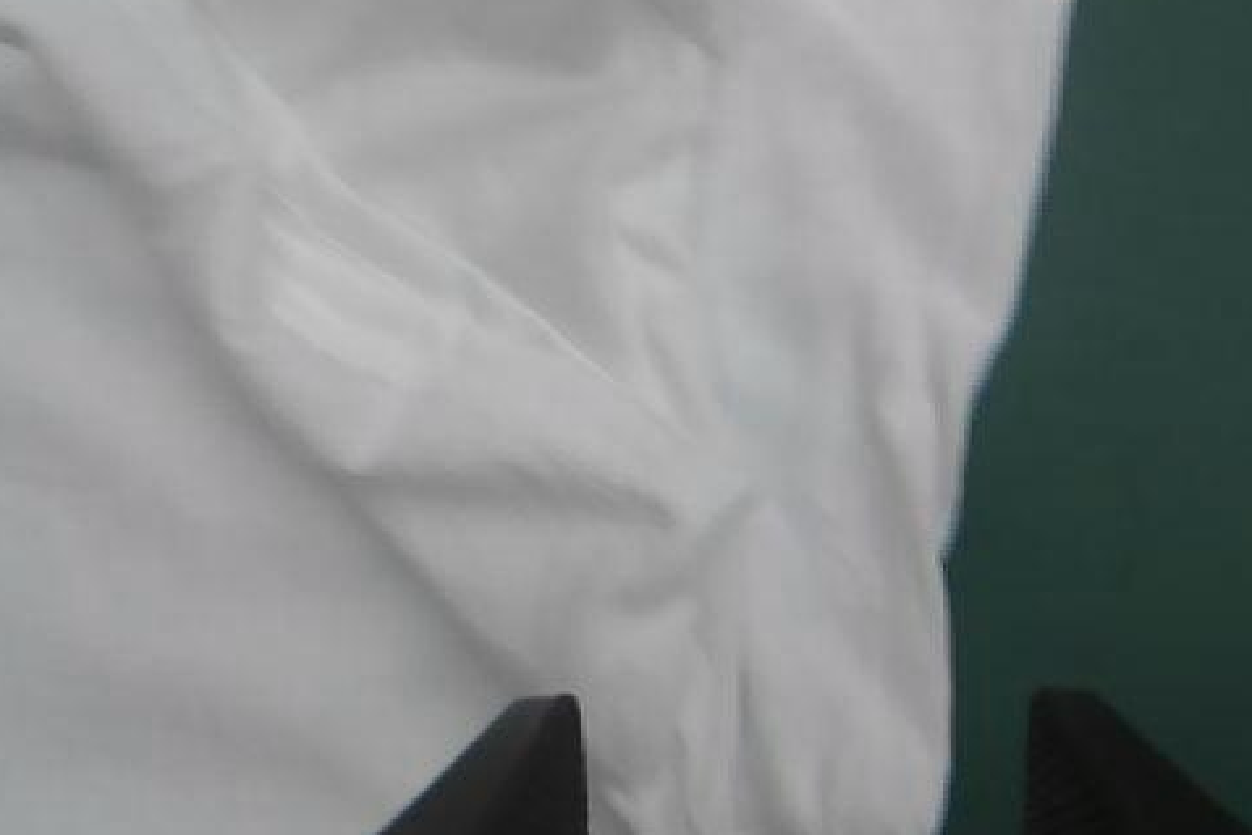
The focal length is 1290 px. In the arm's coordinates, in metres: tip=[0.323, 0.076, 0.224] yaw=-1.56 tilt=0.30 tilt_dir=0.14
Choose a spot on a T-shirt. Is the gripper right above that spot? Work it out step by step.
T-shirt: pixel (417, 456)
Spot straight below the gripper: (810, 557)
Offset right in the image ≈ -0.079 m
Offset up in the image ≈ 0.020 m
Image right, in the arm's axes = (cos(yaw), sin(yaw)) = (cos(-1.56), sin(-1.56)) = (0.011, -1.000)
Image up, in the arm's axes = (-sin(yaw), cos(yaw)) = (1.000, 0.011)
Move = offset right · image right + offset up · image up = -0.079 · (0.011, -1.000) + 0.020 · (1.000, 0.011) = (0.019, 0.079) m
New position = tip + move = (0.323, 0.076) + (0.019, 0.079) = (0.342, 0.155) m
Distance to move = √(0.019² + 0.079²) = 0.081 m
Lined up (within 0.02 m)? 0.081 ≥ 0.02, so no
